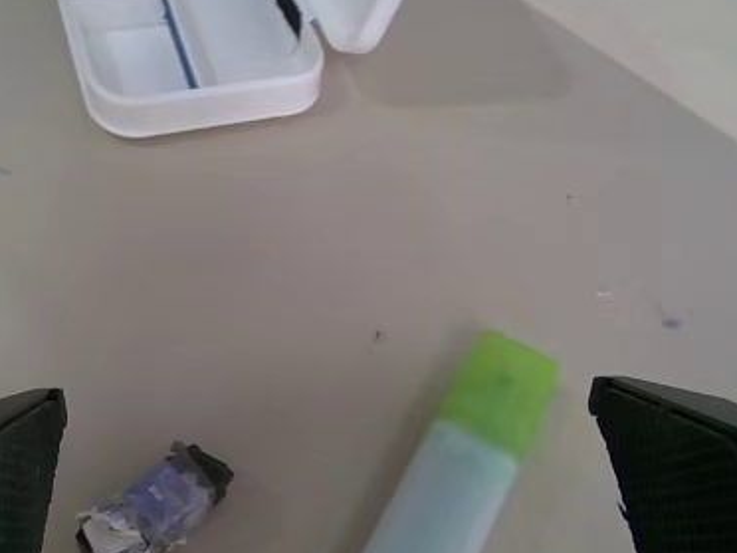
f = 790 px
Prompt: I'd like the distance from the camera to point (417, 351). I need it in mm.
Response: The camera is 249 mm from point (417, 351).

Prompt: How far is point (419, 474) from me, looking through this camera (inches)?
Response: Maybe 8.4 in.

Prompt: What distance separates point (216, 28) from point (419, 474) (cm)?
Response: Straight line: 20.5 cm.

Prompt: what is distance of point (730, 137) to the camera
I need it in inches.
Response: The depth is 13.8 in.

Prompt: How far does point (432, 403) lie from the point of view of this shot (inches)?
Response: Estimated at 9.4 in.

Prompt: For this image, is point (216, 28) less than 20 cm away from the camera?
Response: Nope

